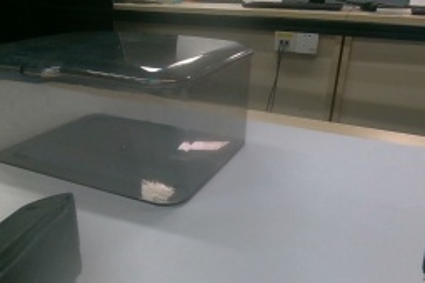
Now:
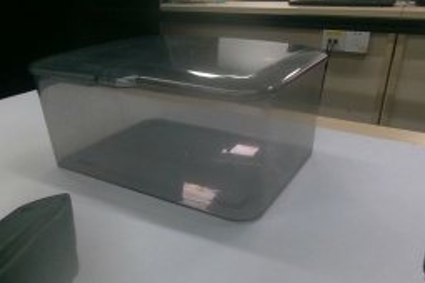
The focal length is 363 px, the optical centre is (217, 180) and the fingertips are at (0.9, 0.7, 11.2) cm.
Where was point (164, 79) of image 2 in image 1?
[85, 69]
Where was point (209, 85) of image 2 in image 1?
[129, 75]
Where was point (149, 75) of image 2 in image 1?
[71, 66]
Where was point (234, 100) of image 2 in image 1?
[151, 89]
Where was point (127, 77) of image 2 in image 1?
[51, 67]
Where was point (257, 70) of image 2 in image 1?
[179, 62]
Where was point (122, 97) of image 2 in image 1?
[53, 90]
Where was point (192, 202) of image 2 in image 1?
[121, 189]
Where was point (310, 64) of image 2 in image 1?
[234, 56]
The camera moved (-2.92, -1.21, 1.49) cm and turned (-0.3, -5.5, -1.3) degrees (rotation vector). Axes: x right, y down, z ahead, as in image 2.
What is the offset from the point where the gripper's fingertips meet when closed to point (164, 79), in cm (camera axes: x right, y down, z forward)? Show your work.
Match in image 1: (85, 69)
Lens distortion: small
Without the rotation = (85, 69) rotated by (0.3, 5.5, 1.3) degrees = (126, 68)
Shift in x = 126 - 164 = -38 px
Pixels from centre = 126 - 217 = -91 px
Depth = (focal length * move right - pixels from centre * move ahead) / shift = (363 * (-2.92) - (-91) * 1.49) / (-38) = (-1059.96 - (-135.59)) / (-38) = -924.37 / (-38) = 24.3 cm
Right of the camera = (x - centre x) * depth / focal length = (164 - 217) * 24.3 / 363 = -3.5 cm
Down from the camera = (y - centre y) * depth / focal length = (79 - 180) * 24.3 / 363 = -6.8 cm
From the fingertips = (right, down, depth) - fingertips = (-3.5, -6.8, 24.3) - (0.9, 0.7, 11.2) = (-4.4, -7.5, 13.1) cm
Between the fingers? no
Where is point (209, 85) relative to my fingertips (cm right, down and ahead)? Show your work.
Match in image 1: (129, 75)
Lens distortion: small
Without the rotation = (129, 75) rotated by (0.3, 5.5, 1.3) degrees = (167, 73)
Shift in x = 167 - 209 = -42 px
Pixels from centre = 167 - 217 = -50 px
Depth = (focal length * move right - pixels from centre * move ahead) / shift = (363 * (-2.92) - (-50) * 1.49) / (-42) = (-1059.96 - (-74.5)) / (-42) = -985.46 / (-42) = 23.5 cm
Right of the camera = (x - centre x) * depth / focal length = (209 - 217) * 23.5 / 363 = -0.5 cm
Down from the camera = (y - centre y) * depth / focal length = (85 - 180) * 23.5 / 363 = -6.2 cm
From the fingertips = (right, down, depth) - fingertips = (-0.5, -6.2, 23.5) - (0.9, 0.7, 11.2) = (-1.4, -6.9, 12.3) cm
Between the fingers? no
